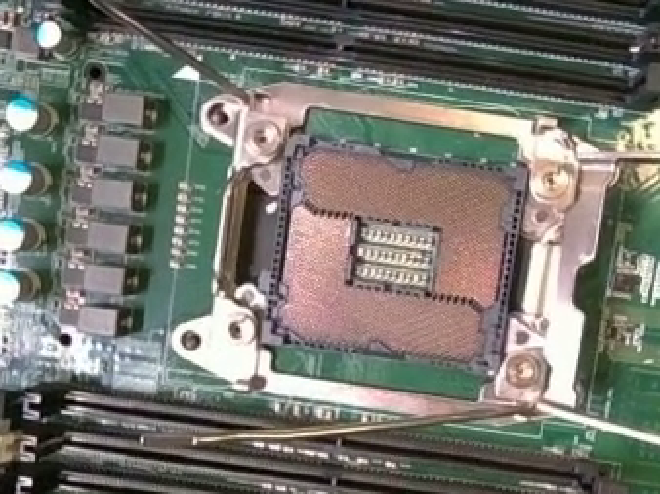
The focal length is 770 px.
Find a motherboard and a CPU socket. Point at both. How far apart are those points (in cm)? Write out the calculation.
Motherboard: pixel (106, 270), depth ≈ 18.6 cm
CPU socket: pixel (358, 248), depth ≈ 19.0 cm
Gap across the image ≈ 6.1 cm
Depth gap = 19.0 - 18.6 = 0.4 cm
Straight-line distance = sqrt(gap across the image^2 + depth gap^2) = sqrt(6.1^2 + 0.4^2) = 6.1 cm
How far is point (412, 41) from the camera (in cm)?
18.6
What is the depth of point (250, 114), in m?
0.184
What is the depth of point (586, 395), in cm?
19.4
